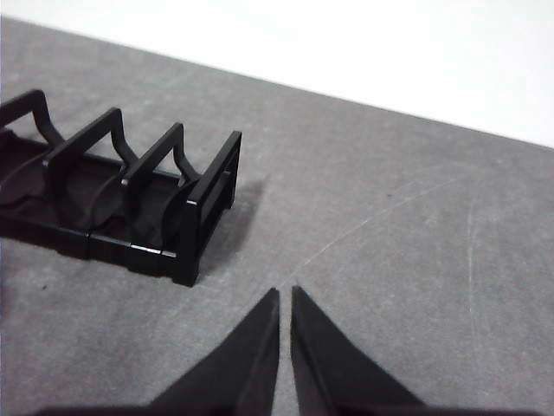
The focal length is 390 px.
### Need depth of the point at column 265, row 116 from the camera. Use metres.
0.584 m

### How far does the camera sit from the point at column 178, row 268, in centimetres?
29.4 cm

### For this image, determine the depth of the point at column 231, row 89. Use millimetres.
644 mm

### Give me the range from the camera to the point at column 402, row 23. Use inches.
23.9 in

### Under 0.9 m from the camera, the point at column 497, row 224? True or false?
true

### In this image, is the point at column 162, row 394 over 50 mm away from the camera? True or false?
true

